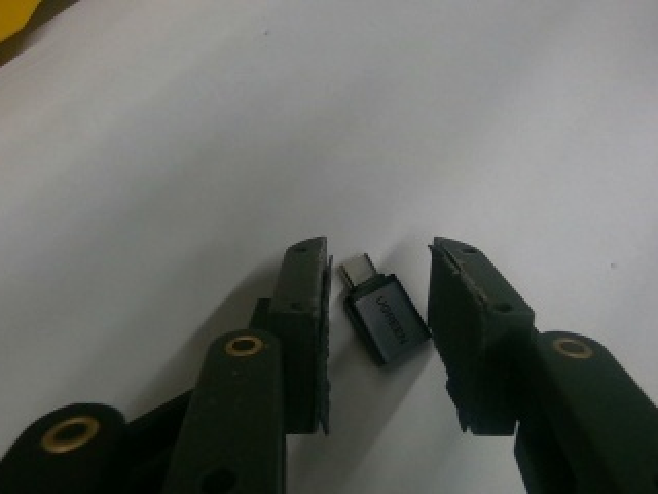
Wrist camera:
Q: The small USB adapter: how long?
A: Roughly 2.8 cm
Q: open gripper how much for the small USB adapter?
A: Roughly 1.5 cm
